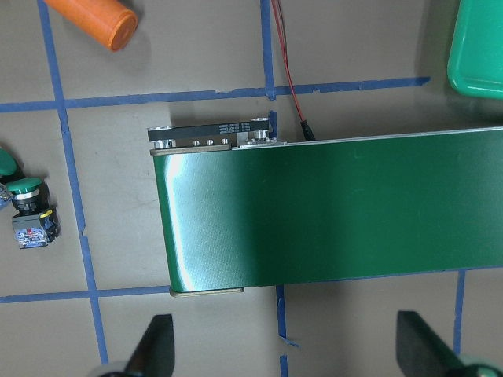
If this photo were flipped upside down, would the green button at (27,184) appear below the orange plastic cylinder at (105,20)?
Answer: no
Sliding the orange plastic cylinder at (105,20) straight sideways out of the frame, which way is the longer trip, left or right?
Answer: right
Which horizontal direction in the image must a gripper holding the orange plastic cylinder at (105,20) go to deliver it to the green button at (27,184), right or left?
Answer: left
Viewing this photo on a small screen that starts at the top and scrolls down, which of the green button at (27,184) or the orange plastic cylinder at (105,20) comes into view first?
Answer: the orange plastic cylinder
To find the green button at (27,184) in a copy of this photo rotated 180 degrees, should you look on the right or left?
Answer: right
